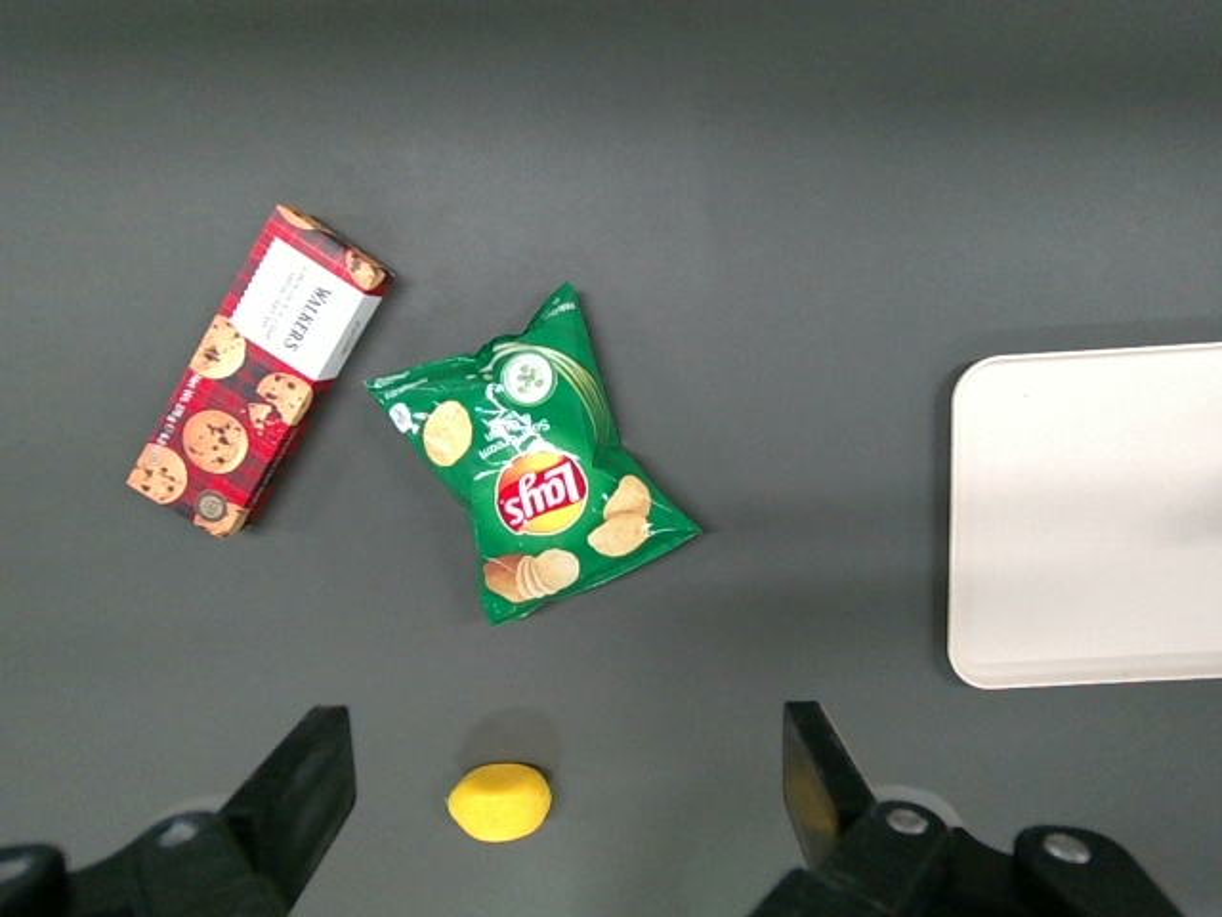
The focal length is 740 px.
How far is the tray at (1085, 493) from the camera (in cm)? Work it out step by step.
Actual span ≈ 25.6 cm
Endpoints: (1085, 352), (1085, 682)
Span in the image = 682 − 352 = 330 px
Distance = focal length × actual span / span in the image = 740 × 25.6 / 330 = 57.4 cm
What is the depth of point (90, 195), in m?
0.508
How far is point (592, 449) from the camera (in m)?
0.502
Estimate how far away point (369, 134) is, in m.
0.505
